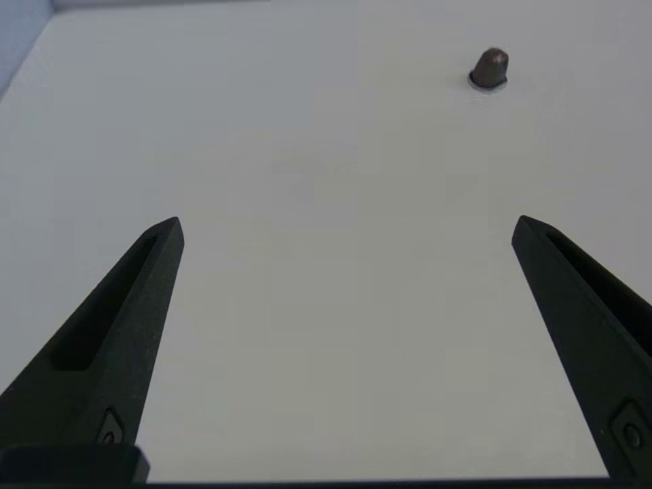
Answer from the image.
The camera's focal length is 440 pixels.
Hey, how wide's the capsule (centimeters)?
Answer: 2.9 cm, roughly.
